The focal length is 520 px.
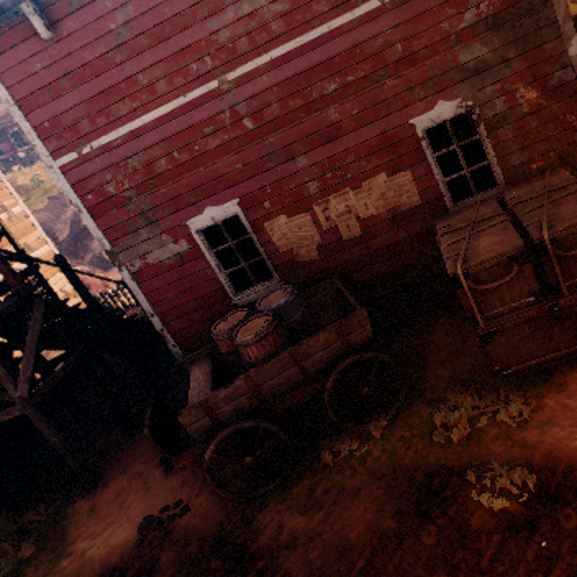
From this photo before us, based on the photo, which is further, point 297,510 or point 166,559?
point 166,559

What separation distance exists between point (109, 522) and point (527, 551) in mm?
6484

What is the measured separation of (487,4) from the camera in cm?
665

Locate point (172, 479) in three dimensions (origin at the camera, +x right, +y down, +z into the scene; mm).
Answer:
(-1758, 2999, 8924)

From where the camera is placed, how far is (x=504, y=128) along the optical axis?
7320 millimetres

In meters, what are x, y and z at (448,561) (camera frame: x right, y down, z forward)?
(1.58, 2.64, 5.12)

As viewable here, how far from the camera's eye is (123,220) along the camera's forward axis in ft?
29.8

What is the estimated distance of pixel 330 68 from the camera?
741 centimetres

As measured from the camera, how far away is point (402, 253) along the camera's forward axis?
8479mm

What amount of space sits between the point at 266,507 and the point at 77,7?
7385 mm

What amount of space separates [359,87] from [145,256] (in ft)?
15.0

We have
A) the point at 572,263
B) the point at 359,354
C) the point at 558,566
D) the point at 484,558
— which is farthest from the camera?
the point at 359,354

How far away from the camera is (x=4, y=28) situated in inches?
316

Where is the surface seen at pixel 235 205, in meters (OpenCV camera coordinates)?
(-0.81, -1.36, 8.60)

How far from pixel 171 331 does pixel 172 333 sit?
5 centimetres

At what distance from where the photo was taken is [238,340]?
7.12 metres

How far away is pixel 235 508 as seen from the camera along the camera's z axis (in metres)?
7.50

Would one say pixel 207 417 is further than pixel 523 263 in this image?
Yes

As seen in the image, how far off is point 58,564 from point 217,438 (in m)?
3.53

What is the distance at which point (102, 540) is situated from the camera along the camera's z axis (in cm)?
850

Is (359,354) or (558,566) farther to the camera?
(359,354)

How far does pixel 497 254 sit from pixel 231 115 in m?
4.48

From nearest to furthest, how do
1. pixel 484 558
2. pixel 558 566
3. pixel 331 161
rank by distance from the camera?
pixel 558 566
pixel 484 558
pixel 331 161
